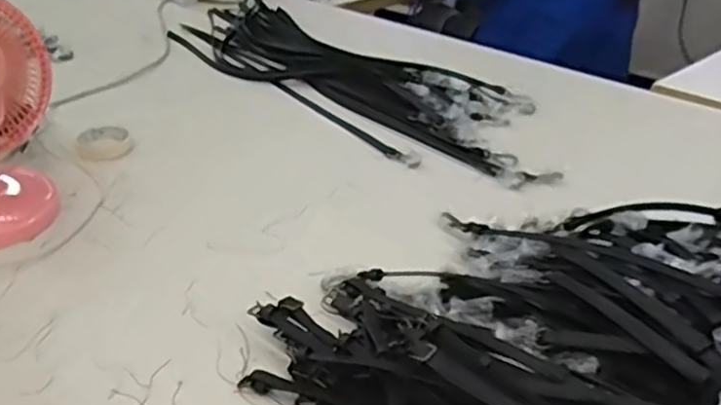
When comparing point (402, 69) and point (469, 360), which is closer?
point (469, 360)

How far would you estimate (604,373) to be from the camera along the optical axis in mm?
679

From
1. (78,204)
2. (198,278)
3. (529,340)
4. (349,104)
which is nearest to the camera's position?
(529,340)

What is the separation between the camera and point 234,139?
107.9cm

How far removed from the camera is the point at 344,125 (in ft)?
3.77

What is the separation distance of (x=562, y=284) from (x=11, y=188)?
63.7cm

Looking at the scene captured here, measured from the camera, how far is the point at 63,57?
129.7 cm

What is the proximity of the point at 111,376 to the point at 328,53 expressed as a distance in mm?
867

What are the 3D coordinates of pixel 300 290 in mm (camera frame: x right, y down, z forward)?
(-69, 100, 767)

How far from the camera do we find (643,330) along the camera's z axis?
0.67 metres

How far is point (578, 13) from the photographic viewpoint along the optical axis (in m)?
1.77

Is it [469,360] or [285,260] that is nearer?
[469,360]

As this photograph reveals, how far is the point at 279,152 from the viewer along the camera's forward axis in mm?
1053

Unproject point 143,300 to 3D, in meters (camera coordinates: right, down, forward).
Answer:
(-0.237, 0.106, 0.712)

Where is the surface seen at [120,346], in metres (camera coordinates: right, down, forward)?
(-0.238, 0.142, 0.639)

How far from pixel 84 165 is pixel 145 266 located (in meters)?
0.28

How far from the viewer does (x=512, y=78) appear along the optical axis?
1.33 m

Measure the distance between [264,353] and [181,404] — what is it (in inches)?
4.06

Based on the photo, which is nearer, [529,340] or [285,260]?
[529,340]

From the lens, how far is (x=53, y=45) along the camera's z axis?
130.0 cm

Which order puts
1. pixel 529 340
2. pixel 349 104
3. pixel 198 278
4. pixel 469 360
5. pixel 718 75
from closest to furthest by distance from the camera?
pixel 469 360 < pixel 529 340 < pixel 198 278 < pixel 349 104 < pixel 718 75

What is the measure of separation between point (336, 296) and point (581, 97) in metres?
0.68

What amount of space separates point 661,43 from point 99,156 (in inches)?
80.74
